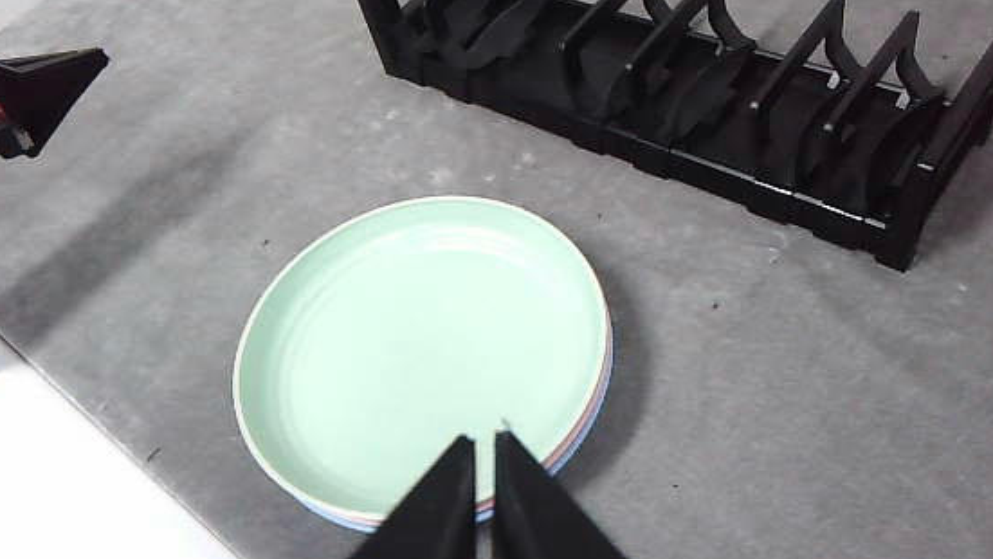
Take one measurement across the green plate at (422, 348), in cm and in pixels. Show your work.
Actual span ≈ 20.3 cm
Opposite edges: (232, 385), (612, 339)
Span in the image = √((612 - 232)² + (385 - 339)²) = 383 px
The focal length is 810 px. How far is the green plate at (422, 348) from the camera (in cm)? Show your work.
Depth = focal length · actual span / span in the image = 810 · 20.3 / 383 = 42.9 cm
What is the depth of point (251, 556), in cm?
41.8
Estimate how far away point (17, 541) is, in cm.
45.4
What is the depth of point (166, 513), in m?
0.445
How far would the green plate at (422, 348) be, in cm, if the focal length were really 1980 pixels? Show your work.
Depth = focal length · actual span / span in the image = 1980 · 20.3 / 383 = 104.9 cm
